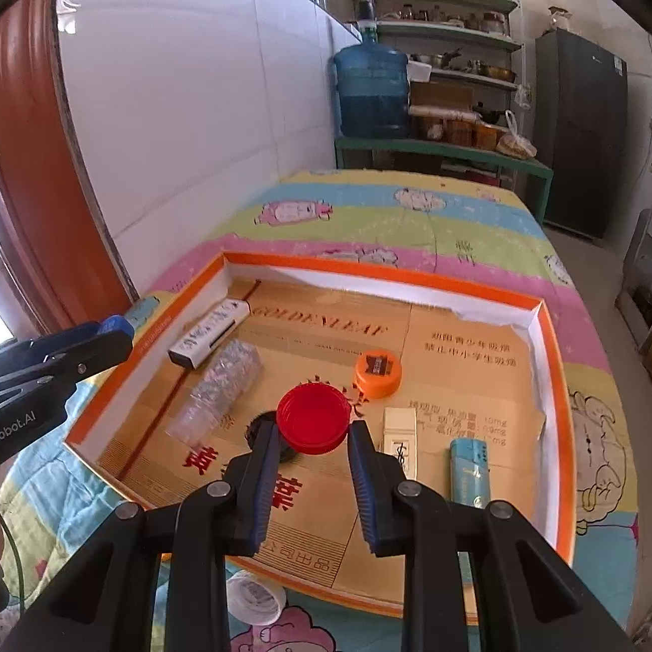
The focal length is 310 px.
If this photo were printed mirror-reversed across a two-page spread, which page would the cartoon-print cloth at pixel (x=462, y=229) be on, left or right?
Left
Suppose the lens is sharp at the distance of the round red plastic cap at pixel (x=314, y=413). Is the orange round cap at pixel (x=378, y=370) blurry from being in front of the focus or behind the focus?
Behind the focus
Trimming one side off the image so that the part of the cartoon-print cloth at pixel (x=462, y=229) is cut out, which side goes, the left or right?
Right
